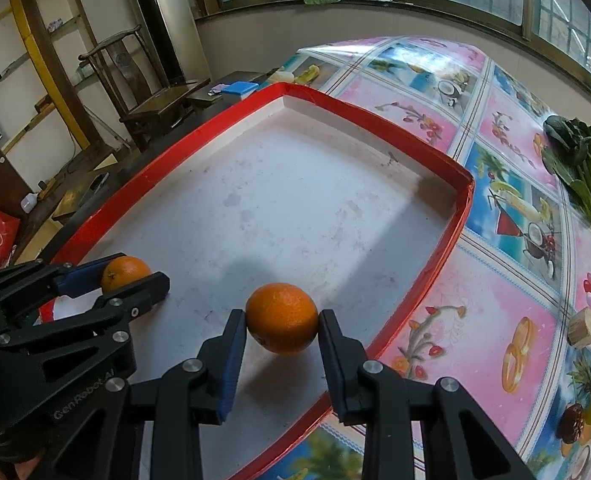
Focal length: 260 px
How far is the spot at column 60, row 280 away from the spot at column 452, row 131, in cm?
Approximately 32.7cm

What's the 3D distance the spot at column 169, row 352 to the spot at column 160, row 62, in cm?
Approximately 168.2cm

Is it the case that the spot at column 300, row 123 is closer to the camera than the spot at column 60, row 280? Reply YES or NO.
NO

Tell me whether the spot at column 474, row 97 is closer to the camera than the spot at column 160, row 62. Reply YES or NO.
YES

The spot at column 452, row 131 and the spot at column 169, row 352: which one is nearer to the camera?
The spot at column 169, row 352

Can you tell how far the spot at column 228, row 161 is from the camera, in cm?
Approximately 19.7cm

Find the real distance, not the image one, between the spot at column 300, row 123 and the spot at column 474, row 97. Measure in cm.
Approximately 21.7cm

